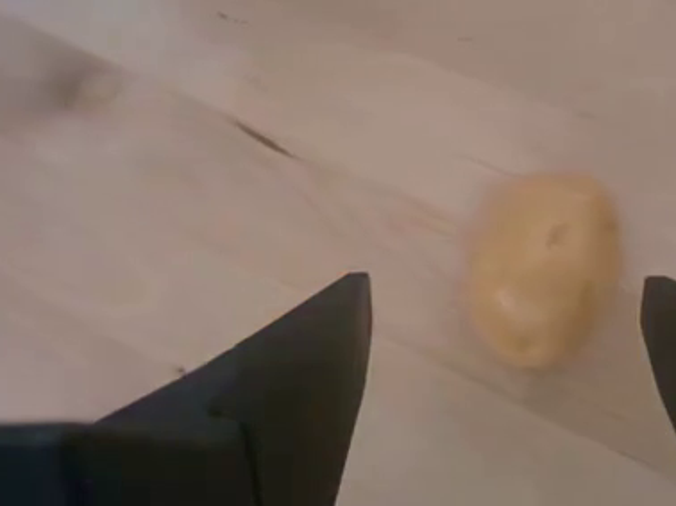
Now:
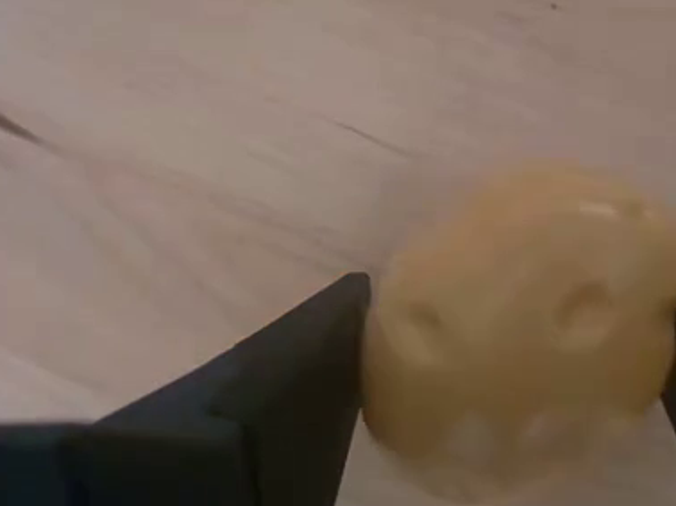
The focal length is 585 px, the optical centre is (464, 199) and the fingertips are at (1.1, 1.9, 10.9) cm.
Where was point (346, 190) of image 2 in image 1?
[464, 191]
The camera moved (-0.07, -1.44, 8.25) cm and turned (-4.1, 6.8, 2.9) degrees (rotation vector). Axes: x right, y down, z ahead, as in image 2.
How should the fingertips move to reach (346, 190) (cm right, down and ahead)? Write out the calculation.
Same point in image 1: (464, 191)
Lens distortion: small
Without the rotation = (464, 191) rotated by (4.1, -6.8, -2.9) degrees = (393, 151)
Shift in x = 393 − 346 = 47 px
Pixels from centre = 393 − 464 = -71 px
Depth = (focal length × move right − pixels from centre × move ahead) / shift = (585 × (-0.07) − (-71) × 8.25) / 47 = (-40.95 − (-585.75)) / 47 = 544.8 / 47 = 11.6 cm
Right of the camera = (x − centre x) × depth / focal length = (346 − 464) × 11.6 / 585 = -2.3 cm
Down from the camera = (y − centre y) × depth / focal length = (190 − 199) × 11.6 / 585 = -0.2 cm
Offset = (right, down, depth) − fingertips = (-2.3, -0.2, 11.6) − (1.1, 1.9, 10.9) = (-3.4, -2.1, 0.7) cm
Between the fingers? maybe
